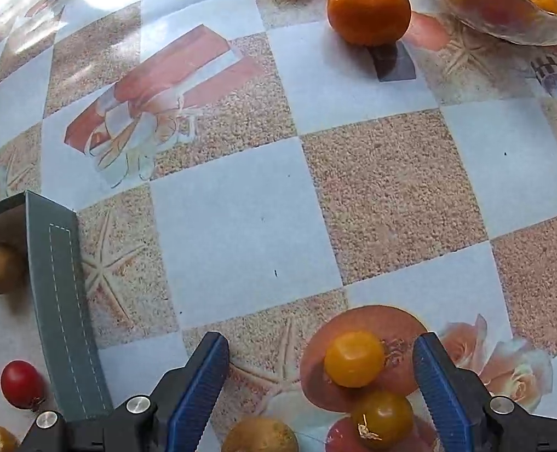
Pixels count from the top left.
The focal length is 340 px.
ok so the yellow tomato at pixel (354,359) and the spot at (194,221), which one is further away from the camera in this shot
The spot at (194,221).
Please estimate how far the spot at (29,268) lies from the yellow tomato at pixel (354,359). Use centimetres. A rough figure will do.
12 centimetres.
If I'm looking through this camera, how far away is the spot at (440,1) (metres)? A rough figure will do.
0.14 metres.
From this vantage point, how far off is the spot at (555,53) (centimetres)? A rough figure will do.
14 centimetres.
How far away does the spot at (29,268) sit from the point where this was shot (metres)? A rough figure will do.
0.10 metres.
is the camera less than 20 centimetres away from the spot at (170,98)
Yes.
